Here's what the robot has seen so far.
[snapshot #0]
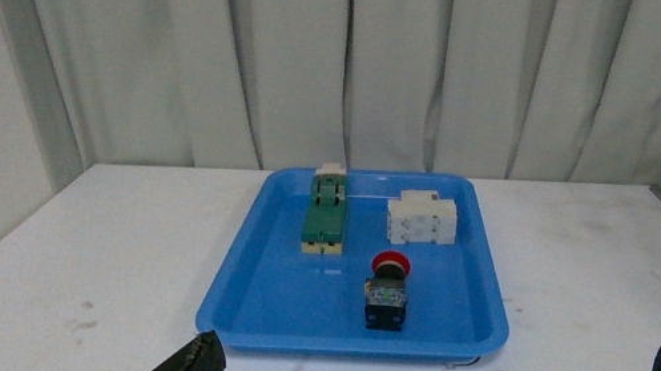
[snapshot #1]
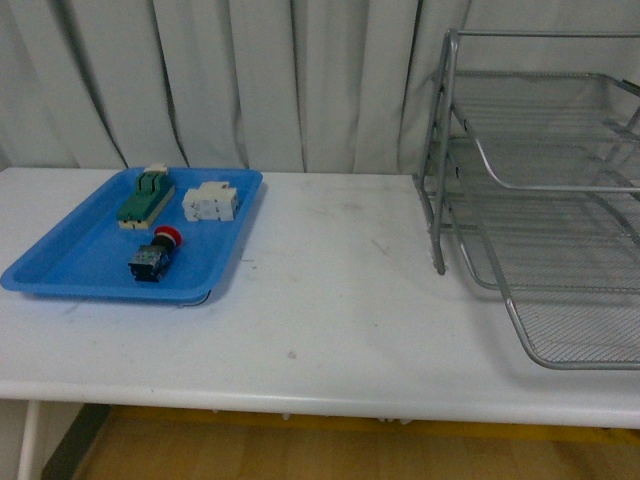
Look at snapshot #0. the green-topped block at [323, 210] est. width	4.5 centimetres.
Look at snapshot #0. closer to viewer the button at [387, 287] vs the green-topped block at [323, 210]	The button.
